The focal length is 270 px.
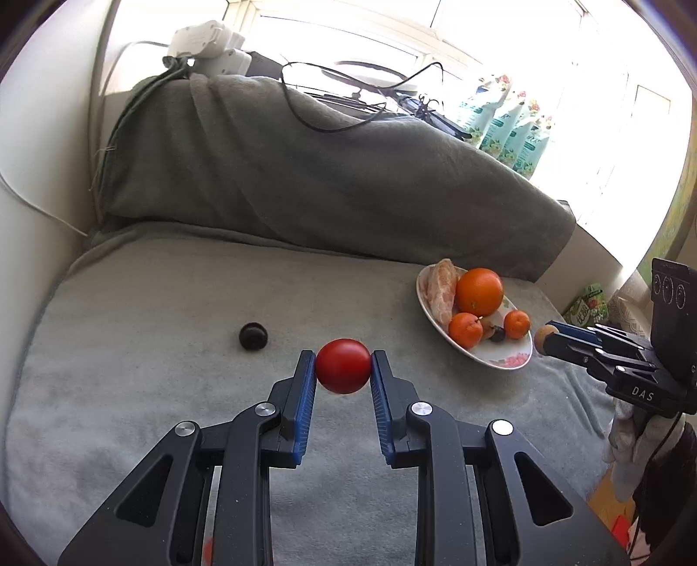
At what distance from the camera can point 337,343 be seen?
4.52 inches

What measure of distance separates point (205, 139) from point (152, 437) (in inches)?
10.97

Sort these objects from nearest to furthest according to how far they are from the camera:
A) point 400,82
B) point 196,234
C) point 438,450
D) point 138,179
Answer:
point 438,450 → point 138,179 → point 196,234 → point 400,82

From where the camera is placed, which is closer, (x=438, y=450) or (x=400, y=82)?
(x=438, y=450)

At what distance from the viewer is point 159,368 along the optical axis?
0.551ft

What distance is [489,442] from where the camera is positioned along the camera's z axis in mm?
61

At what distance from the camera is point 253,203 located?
0.28 meters

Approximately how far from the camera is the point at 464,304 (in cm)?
30.5

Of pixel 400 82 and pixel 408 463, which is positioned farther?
pixel 400 82

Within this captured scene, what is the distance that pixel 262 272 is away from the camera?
286 millimetres

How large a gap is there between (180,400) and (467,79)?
72.0 cm

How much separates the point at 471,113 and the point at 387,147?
13.54 inches

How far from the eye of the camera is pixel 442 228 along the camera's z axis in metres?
0.37

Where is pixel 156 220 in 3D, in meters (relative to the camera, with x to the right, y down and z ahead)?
(-0.236, -0.087, 0.271)

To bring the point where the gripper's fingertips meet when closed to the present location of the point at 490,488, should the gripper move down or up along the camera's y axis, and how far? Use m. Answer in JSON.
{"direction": "down", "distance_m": 0.019}

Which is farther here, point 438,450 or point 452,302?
point 452,302

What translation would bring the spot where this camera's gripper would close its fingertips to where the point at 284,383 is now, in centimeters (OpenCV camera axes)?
(-2.2, 0.1, -3.4)

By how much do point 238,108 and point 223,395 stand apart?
0.867 ft

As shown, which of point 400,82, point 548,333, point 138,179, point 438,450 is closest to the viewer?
point 438,450

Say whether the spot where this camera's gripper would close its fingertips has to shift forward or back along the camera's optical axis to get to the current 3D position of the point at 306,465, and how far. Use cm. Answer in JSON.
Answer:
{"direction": "forward", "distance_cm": 2.1}

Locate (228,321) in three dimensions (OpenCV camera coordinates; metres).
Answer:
(-0.104, 0.028, 0.226)

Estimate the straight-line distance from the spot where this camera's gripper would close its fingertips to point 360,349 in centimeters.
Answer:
2.1

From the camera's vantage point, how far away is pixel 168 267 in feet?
0.81

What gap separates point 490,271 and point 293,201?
0.26m

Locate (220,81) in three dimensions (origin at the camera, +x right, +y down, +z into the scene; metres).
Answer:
(-0.128, -0.217, 0.194)

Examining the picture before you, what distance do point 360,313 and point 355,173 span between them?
0.15m

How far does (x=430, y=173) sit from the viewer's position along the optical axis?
28.8cm
